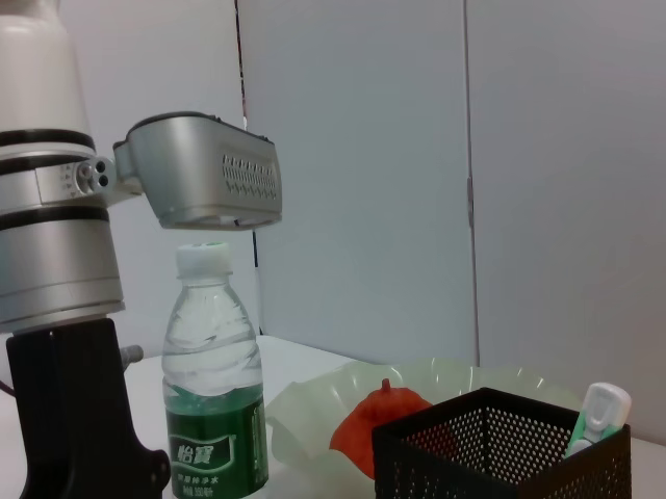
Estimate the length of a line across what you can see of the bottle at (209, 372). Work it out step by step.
Physical size: about 5.8 cm
Edge pixels: (164, 375), (261, 369)
Size in the image = sqrt((261 - 164)^2 + (375 - 369)^2) = 97 px
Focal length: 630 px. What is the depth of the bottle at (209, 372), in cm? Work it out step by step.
Depth = focal length * physical size / size in the image = 630 * 5.8 / 97 = 37.7 cm
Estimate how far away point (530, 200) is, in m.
0.558
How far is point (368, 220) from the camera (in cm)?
72.7
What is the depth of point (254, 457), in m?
0.378
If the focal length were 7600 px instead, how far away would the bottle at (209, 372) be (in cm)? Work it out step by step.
Depth = focal length * physical size / size in the image = 7600 * 5.8 / 97 = 454.4 cm
